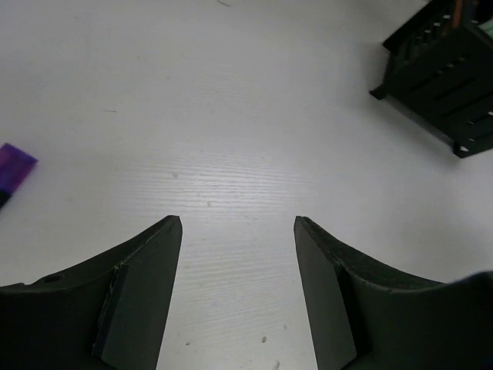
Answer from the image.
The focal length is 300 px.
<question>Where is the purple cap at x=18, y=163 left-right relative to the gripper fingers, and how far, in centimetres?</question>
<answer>16.7 centimetres to the left</answer>
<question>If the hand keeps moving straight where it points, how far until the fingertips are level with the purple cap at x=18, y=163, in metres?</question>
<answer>0.075 metres</answer>
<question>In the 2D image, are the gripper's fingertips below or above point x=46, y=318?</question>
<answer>above</answer>
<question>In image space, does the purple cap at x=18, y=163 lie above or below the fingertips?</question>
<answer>above</answer>
